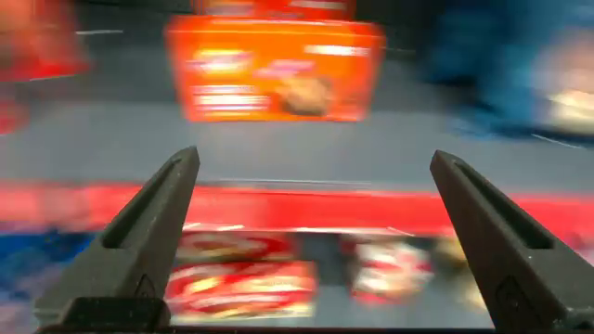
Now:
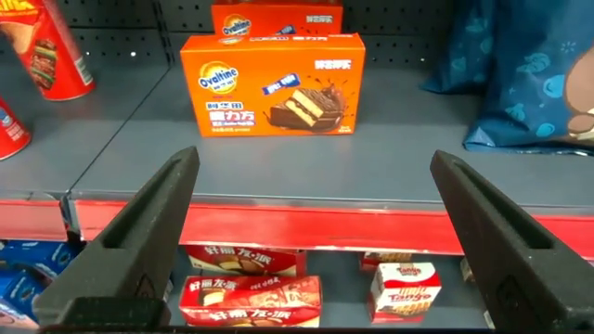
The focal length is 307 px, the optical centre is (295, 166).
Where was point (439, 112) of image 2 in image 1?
[429, 100]
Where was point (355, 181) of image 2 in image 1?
[350, 166]
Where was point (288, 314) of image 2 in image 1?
[278, 298]
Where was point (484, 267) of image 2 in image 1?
on the gripper
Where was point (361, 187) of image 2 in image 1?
[356, 172]
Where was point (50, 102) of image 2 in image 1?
[30, 82]
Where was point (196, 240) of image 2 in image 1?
[192, 225]
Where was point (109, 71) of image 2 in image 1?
[93, 52]
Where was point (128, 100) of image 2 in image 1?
[115, 82]
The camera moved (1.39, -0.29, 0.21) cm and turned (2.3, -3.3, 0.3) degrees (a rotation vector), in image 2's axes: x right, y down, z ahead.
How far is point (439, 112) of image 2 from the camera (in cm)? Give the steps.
In image 1: (429, 100)
Lens distortion: small
Without the rotation = (429, 100) rotated by (-2.3, 3.3, -0.3) degrees = (449, 110)
Parallax in x = 449 − 439 = 10 px
Pixels from centre = 449 − 295 = 154 px
Depth = (focal length × move right − pixels from centre × move ahead) ÷ parallax = (307 × 1.39 − 154 × 0.21) ÷ 10 = (426.73 − 32.34) ÷ 10 = 394.39 ÷ 10 = 39.4 cm
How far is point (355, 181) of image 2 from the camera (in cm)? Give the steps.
In image 1: (350, 166)
Lens distortion: small
Without the rotation = (350, 166) rotated by (-2.3, 3.3, -0.3) degrees = (369, 178)
Parallax in x = 369 − 355 = 14 px
Pixels from centre = 369 − 295 = 74 px
Depth = (focal length × move right − pixels from centre × move ahead) ÷ parallax = (307 × 1.39 − 74 × 0.21) ÷ 14 = (426.73 − 15.54) ÷ 14 = 411.19 ÷ 14 = 29.4 cm
